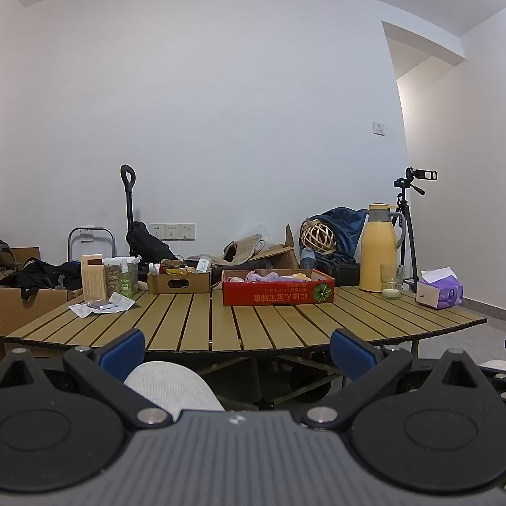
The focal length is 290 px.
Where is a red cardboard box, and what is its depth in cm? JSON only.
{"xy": [277, 292], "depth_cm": 81.1}
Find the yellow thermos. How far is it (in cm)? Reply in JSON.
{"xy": [377, 249], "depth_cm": 91.8}
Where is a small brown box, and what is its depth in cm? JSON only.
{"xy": [178, 280], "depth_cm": 96.8}
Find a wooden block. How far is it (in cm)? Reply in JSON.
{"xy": [94, 277], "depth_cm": 82.8}
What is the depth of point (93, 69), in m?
1.40
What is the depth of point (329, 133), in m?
1.58
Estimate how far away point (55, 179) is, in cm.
144.9
